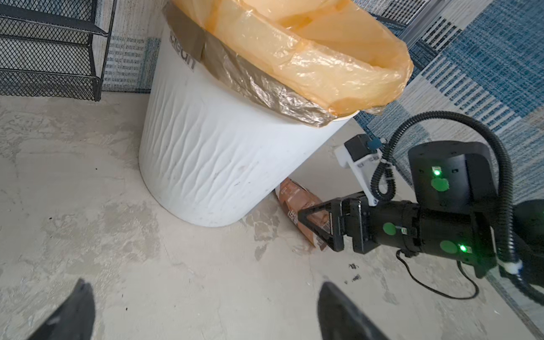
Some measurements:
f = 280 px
Q: Need to know if the surface at x=142, y=121 is further from the camera than the bin @ x=210, y=151. (Y/N)
A: Y.
Q: please estimate depth for the surface at x=102, y=270
A rough figure will do. Say it as you would aloud.
A: Thirty-one centimetres.
Q: Would you say the surface at x=91, y=282 lies more than 19 centimetres from where the camera is? (Y/N)
A: Y.
Q: In this photo, does the surface at x=321, y=29 lie less than 81 centimetres from the point the shot was taken from? (Y/N)
A: Y.
Q: Does the camera see the surface at x=495, y=13 at a greater distance than the surface at x=19, y=181? (Y/N)
A: Y.
Q: depth of the surface at x=174, y=10
A rough figure will do. Say it as you would aloud.
A: Twenty-four centimetres.
